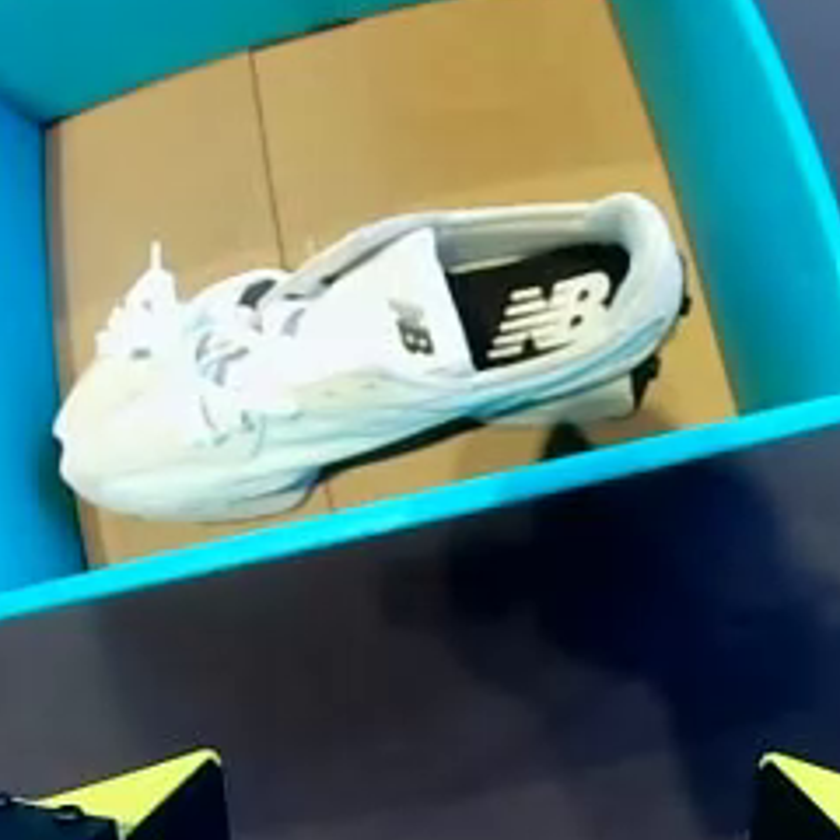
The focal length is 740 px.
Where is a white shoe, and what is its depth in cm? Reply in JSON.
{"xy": [358, 358], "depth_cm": 25.2}
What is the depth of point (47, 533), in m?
0.33
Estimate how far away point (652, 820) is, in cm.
36.3
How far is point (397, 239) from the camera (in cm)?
25.8
